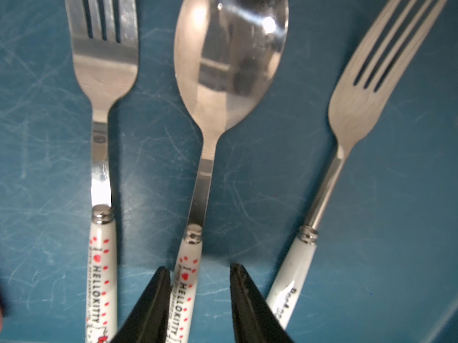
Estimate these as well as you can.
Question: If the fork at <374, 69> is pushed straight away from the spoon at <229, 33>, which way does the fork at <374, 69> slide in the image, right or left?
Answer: right

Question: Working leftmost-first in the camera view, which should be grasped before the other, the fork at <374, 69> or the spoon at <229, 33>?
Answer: the spoon

